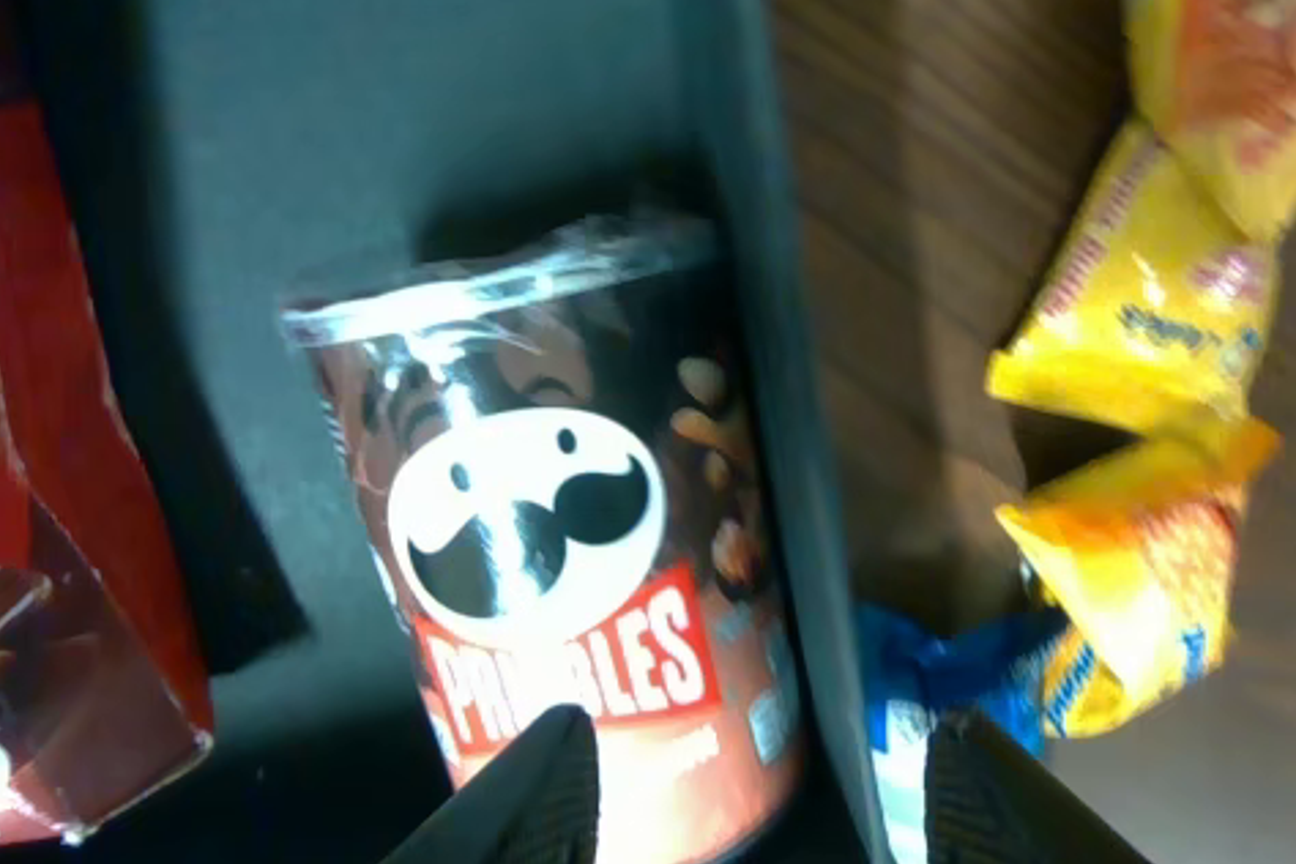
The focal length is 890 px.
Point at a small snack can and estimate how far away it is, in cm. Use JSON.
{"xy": [531, 375], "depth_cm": 12.3}
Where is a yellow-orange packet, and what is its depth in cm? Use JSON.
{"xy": [1267, 34], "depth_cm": 17.1}
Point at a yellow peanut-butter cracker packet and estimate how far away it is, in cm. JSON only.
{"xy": [1133, 351], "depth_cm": 19.1}
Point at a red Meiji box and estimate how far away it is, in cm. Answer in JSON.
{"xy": [45, 679], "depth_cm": 14.4}
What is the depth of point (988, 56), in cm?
19.0
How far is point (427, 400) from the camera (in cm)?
12.3
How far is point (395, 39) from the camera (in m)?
0.167
